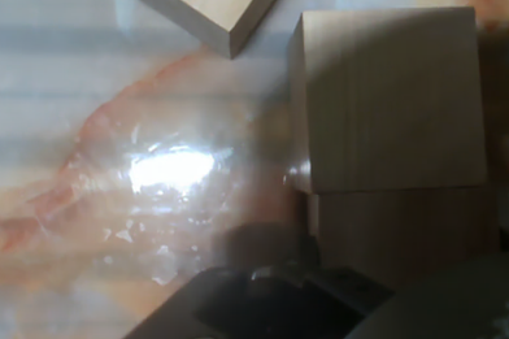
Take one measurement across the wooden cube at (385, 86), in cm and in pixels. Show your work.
Physical size ~ 5.9 cm
Opposite edges: (382, 11), (390, 189)
Apparent size = sqrt((390 - 382)**2 + (189 - 11)**2) = 178 px
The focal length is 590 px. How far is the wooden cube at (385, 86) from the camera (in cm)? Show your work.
Distance from the camera = focal length * physical size / apparent size = 590 * 5.9 / 178 = 19.6 cm
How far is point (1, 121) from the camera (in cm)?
23.6
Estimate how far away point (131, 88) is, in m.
0.242
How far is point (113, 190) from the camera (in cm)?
23.7
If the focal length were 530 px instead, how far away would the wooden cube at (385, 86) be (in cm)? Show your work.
Distance from the camera = focal length * physical size / apparent size = 530 * 5.9 / 178 = 17.6 cm
